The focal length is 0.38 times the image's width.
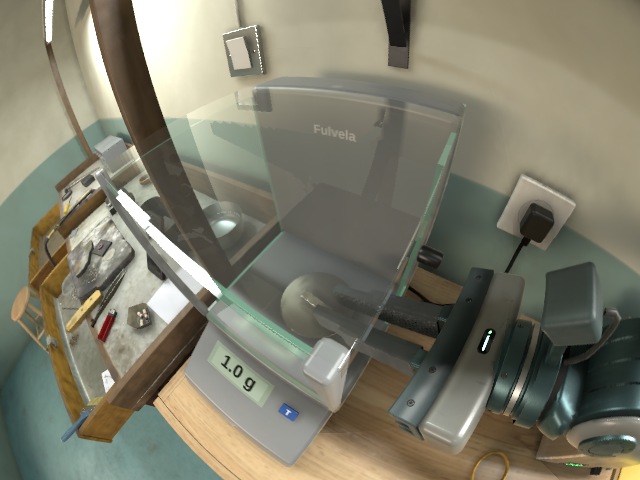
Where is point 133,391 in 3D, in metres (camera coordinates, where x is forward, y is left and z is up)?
(0.272, 0.312, -0.254)

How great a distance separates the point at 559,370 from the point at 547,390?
0.014 meters

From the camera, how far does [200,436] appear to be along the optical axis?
24.5cm

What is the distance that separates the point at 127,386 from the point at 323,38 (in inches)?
22.94

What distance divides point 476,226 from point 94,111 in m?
2.320

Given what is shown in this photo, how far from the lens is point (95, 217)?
25.94 inches

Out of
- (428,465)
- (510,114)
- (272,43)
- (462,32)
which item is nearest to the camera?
(462,32)

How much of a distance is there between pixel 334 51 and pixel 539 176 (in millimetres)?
291

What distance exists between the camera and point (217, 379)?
0.267 metres

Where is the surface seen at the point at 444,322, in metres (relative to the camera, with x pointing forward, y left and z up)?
(0.157, -0.091, -0.060)

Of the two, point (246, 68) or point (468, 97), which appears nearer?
point (468, 97)

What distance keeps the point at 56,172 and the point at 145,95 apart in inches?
79.87

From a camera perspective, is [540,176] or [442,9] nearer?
[442,9]

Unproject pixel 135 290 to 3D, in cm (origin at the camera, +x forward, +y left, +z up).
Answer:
(44.3, 42.1, -11.5)

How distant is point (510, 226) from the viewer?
250mm

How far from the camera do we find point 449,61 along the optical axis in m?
0.184

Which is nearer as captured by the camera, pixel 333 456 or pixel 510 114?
pixel 510 114

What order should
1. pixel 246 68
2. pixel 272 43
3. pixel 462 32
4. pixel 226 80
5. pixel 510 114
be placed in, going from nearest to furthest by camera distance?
pixel 462 32 → pixel 510 114 → pixel 272 43 → pixel 246 68 → pixel 226 80

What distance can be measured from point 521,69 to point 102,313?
0.828m

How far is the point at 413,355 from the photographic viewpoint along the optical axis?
5.77 inches

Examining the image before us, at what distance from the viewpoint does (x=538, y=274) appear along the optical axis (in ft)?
0.882

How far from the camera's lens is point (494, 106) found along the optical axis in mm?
187

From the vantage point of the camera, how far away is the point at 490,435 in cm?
21.2
